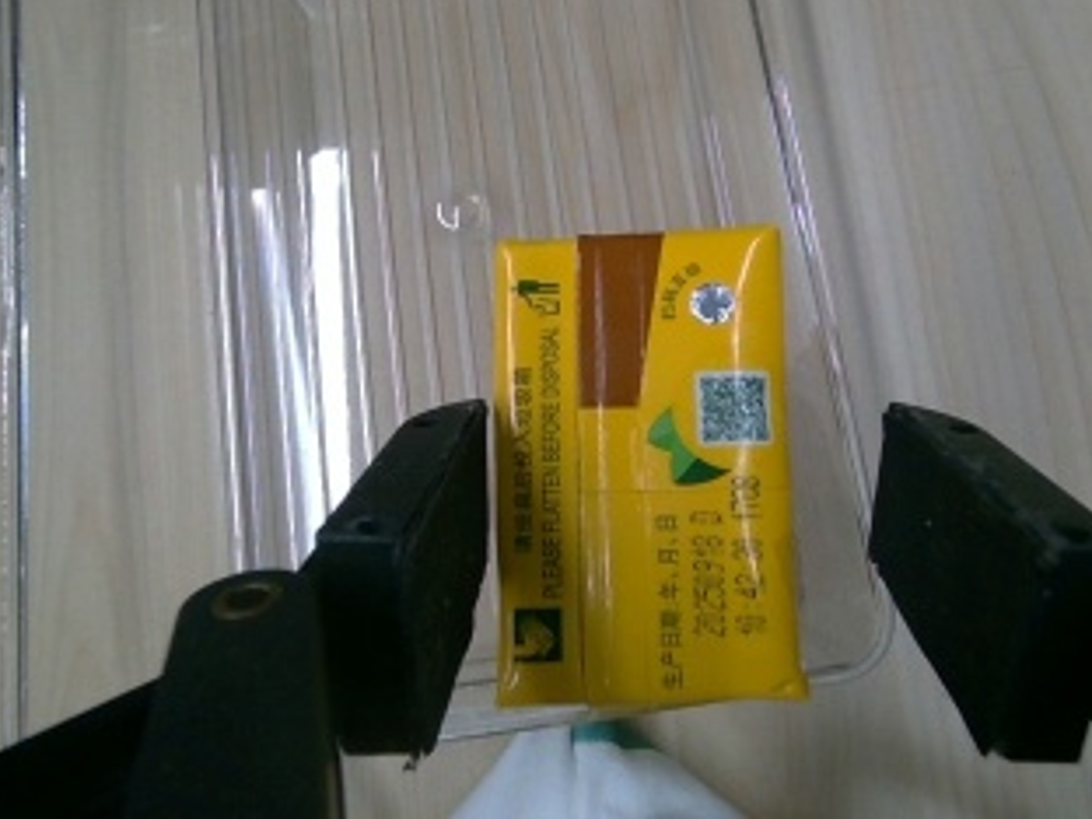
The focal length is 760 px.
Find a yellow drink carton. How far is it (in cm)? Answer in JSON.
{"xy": [645, 467], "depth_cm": 9.8}
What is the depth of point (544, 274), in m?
0.10
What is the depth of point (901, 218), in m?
0.22
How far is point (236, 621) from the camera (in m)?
0.06
